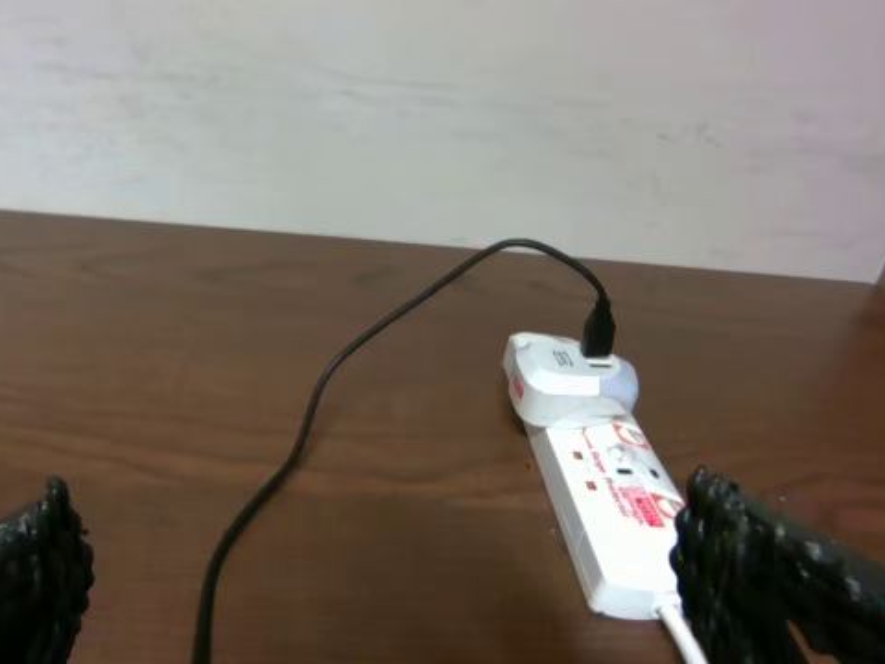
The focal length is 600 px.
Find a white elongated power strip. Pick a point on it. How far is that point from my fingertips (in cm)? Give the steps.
Where the fingertips would meet: at (369, 549), depth ≈ 9.5 cm
White elongated power strip: at (574, 390), depth ≈ 34.1 cm
Forward = object depth - fingertip depth = 34.1 - 9.5 = 24.6 cm
Right of the fingertips ≈ 11.6 cm
Down from the fingertips ≈ 0.0 cm
Total distance = √(forward² + right² + down²) = √(24.6² + 11.6² + 0.0²) = 27.2 cm
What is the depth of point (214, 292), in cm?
51.6
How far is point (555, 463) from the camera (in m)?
0.33
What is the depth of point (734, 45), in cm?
53.2
